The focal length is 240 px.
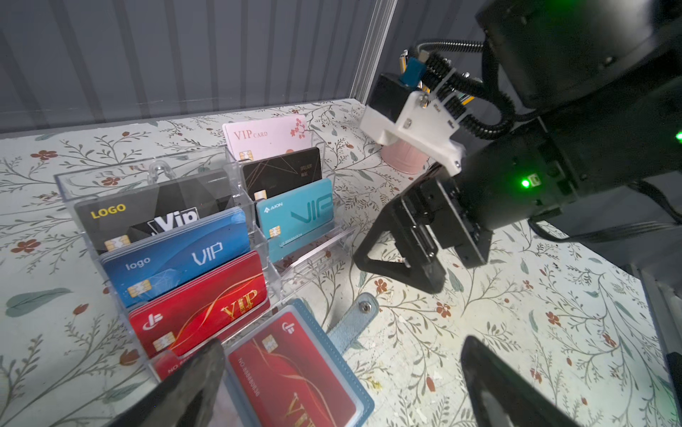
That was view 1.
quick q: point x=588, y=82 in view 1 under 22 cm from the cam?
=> yes
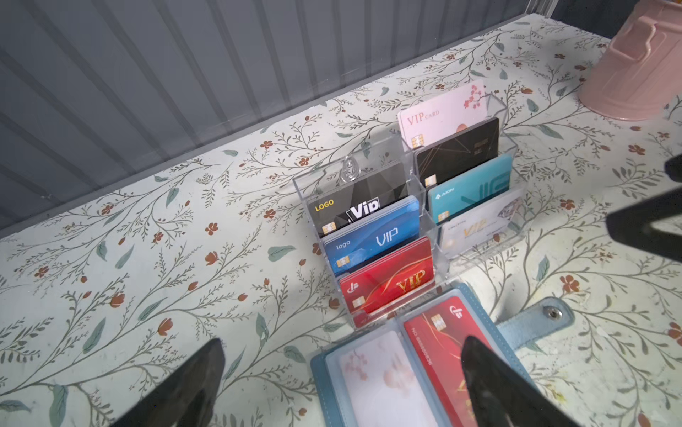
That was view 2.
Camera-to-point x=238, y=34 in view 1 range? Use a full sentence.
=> Point x=238, y=34 in view 1 lies at roughly 41.7 cm from the camera.
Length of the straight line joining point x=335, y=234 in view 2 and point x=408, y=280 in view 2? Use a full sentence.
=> Between point x=335, y=234 in view 2 and point x=408, y=280 in view 2, the distance is 8.5 cm.
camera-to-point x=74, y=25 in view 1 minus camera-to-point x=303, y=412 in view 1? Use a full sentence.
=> Relative to the camera, point x=74, y=25 in view 1 is deeper than point x=303, y=412 in view 1 by 12.0 cm.
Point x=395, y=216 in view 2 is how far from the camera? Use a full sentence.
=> The estimated depth of point x=395, y=216 in view 2 from the camera is 20.0 cm.
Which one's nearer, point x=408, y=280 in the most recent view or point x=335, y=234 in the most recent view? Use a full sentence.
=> Between point x=335, y=234 in the most recent view and point x=408, y=280 in the most recent view, the nearer to the camera turns out to be point x=335, y=234 in the most recent view.
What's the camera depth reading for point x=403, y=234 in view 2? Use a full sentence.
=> The distance from the camera to point x=403, y=234 in view 2 is 21.8 cm.
